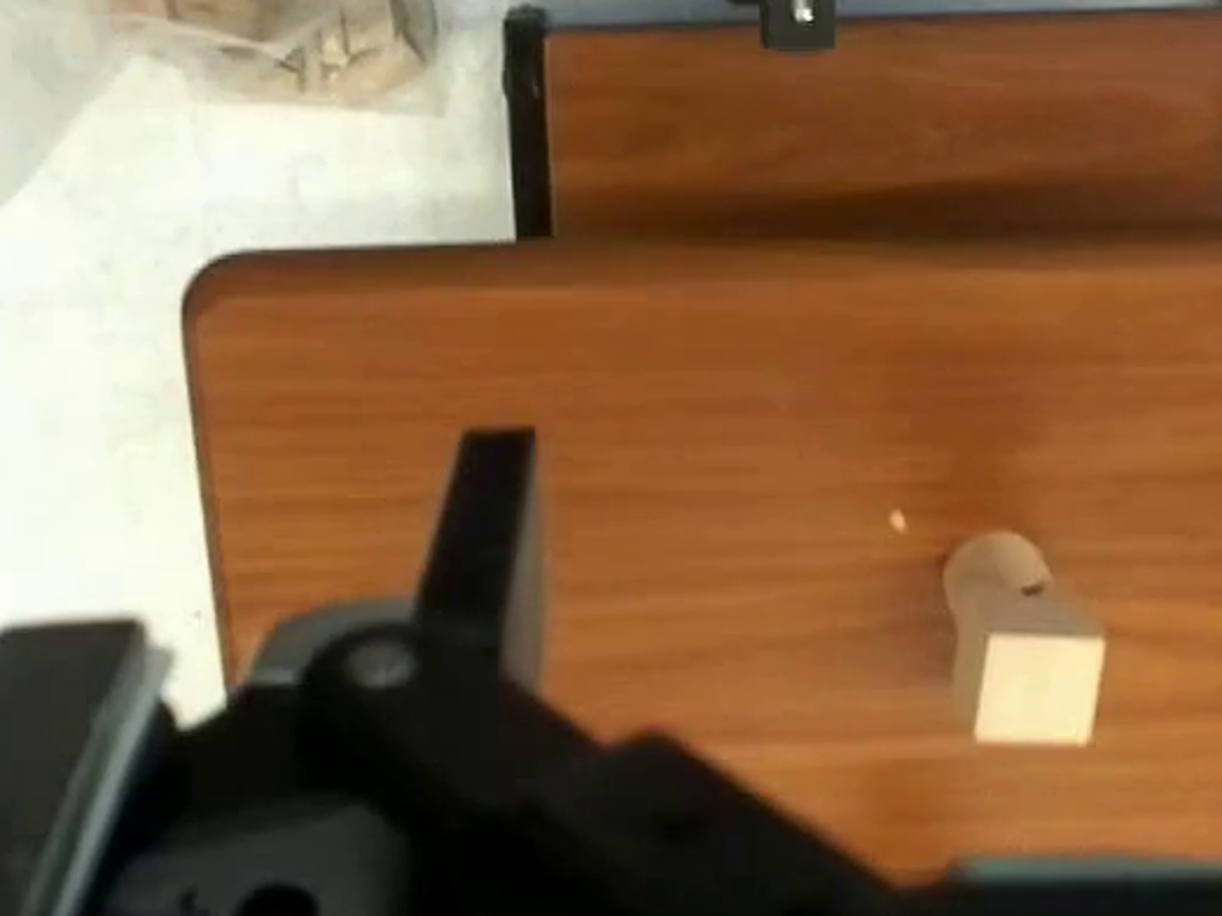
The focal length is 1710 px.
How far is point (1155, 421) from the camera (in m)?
0.476
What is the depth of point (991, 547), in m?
0.483
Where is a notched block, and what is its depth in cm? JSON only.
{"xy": [1038, 688], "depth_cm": 44.8}
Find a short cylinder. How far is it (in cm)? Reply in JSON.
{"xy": [994, 561], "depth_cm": 47.7}
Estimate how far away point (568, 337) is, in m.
0.463
